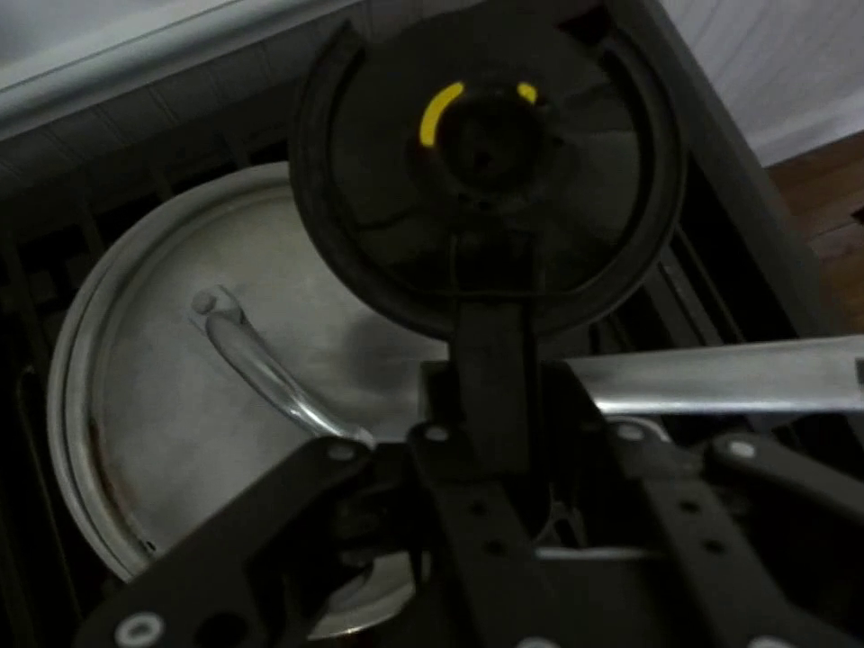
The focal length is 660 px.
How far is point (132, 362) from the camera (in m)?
0.28
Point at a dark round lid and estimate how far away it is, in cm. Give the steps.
Position in the image: (486, 154)
Endpoints: (300, 211), (677, 136)
Size in the image = √((677 - 300)² + (211 - 136)²) = 384 px
True size ≈ 9.6 cm
Distance = focal length · true size / size in the image = 660 · 9.6 / 384 = 16.5 cm
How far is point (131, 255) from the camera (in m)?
0.28
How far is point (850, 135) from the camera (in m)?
1.37
